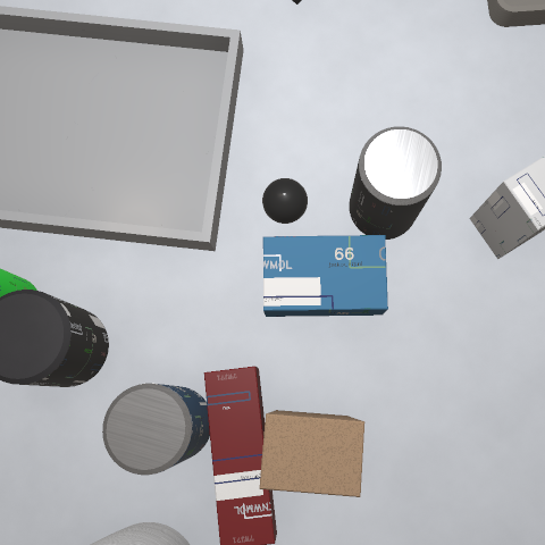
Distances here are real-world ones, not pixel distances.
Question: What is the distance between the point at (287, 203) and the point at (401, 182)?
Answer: 12.2 centimeters.

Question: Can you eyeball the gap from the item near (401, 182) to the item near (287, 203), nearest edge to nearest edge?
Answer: 4.0 centimeters.

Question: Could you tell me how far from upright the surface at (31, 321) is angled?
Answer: 90°.

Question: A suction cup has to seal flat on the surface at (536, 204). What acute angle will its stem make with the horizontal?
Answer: 90°.

